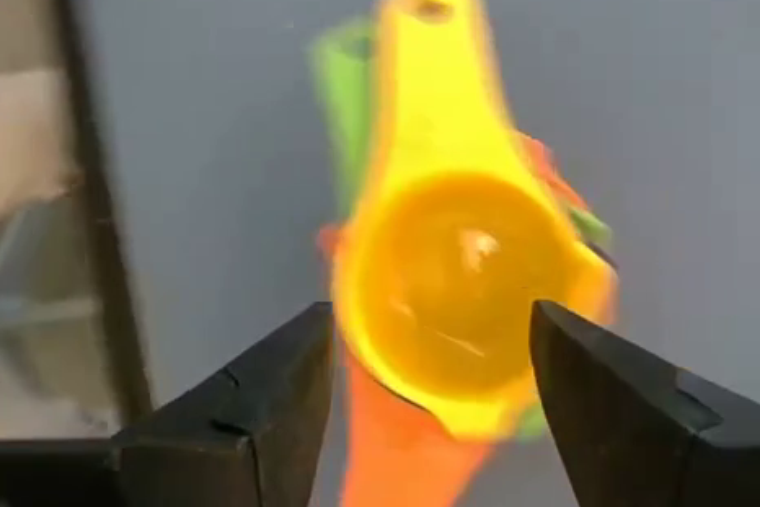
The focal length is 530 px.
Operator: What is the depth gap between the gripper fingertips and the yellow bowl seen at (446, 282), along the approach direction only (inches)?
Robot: Projected onto the approach axis, the distance from the fingertips to the yellow bowl seen at (446, 282) comes to 2.2 inches.
